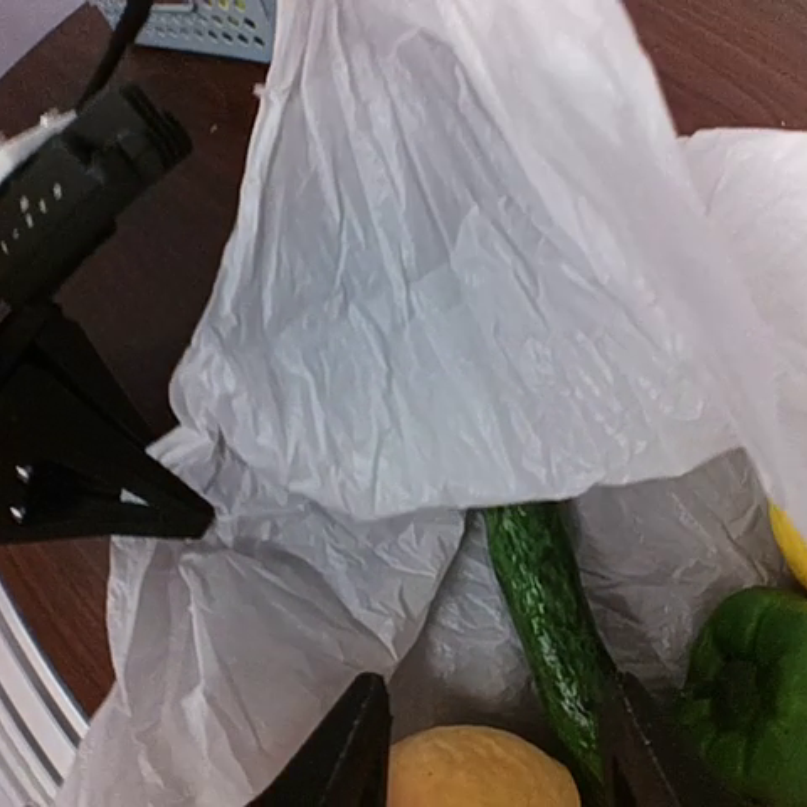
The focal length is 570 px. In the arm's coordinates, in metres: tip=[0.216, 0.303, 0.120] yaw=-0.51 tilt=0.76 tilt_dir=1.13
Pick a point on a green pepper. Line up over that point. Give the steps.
Green pepper: pixel (804, 705)
Where the gripper would land: (513, 654)
Gap right in the image ~ 0.080 m
Gap up in the image ~ -0.017 m
Image right, in the arm's axes = (cos(yaw), sin(yaw)) = (cos(-0.51), sin(-0.51)) = (0.873, -0.488)
Image up, in the arm's axes = (-sin(yaw), cos(yaw)) = (0.488, 0.873)
Move = gap right * image right + gap up * image up = 0.080 * (0.873, -0.488) + (-0.017) * (0.488, 0.873) = (0.062, -0.054) m
New position = tip + move = (0.216, 0.303) + (0.062, -0.054) = (0.278, 0.249) m
Distance to move = sqrt(0.062**2 + (-0.054)**2) = 0.082 m
Lined up before moving (within 0.02 m)? 0.082 >= 0.02, so no
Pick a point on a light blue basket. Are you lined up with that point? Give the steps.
Light blue basket: pixel (236, 29)
Where the gripper would land: (513, 654)
Gap right in the image ~ -0.152 m
Gap up in the image ~ 0.319 m
Image right, in the arm's axes = (cos(yaw), sin(yaw)) = (cos(-0.51), sin(-0.51)) = (0.873, -0.488)
Image up, in the arm's axes = (-sin(yaw), cos(yaw)) = (0.488, 0.873)
Move = gap right * image right + gap up * image up = -0.152 * (0.873, -0.488) + 0.319 * (0.488, 0.873) = (0.023, 0.353) m
New position = tip + move = (0.216, 0.303) + (0.023, 0.353) = (0.239, 0.656) m
Distance to move = sqrt(0.023**2 + 0.353**2) = 0.354 m
Lined up (within 0.02 m)? 0.354 >= 0.02, so no
